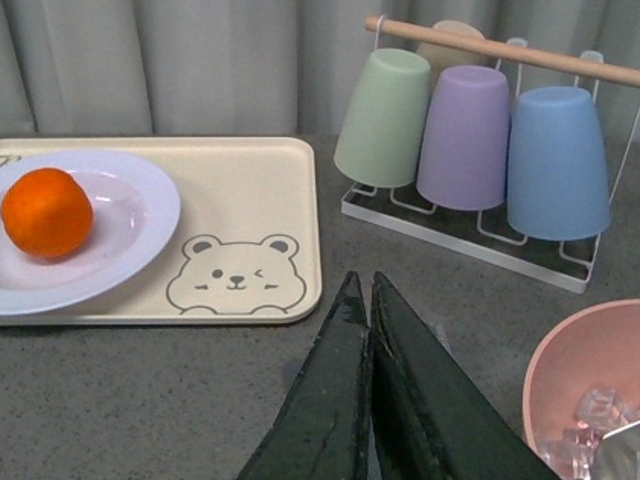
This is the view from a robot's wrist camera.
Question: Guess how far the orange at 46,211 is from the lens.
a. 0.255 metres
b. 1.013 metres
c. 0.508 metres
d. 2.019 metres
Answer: c.

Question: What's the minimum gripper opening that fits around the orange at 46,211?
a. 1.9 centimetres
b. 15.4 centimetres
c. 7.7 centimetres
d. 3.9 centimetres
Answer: c.

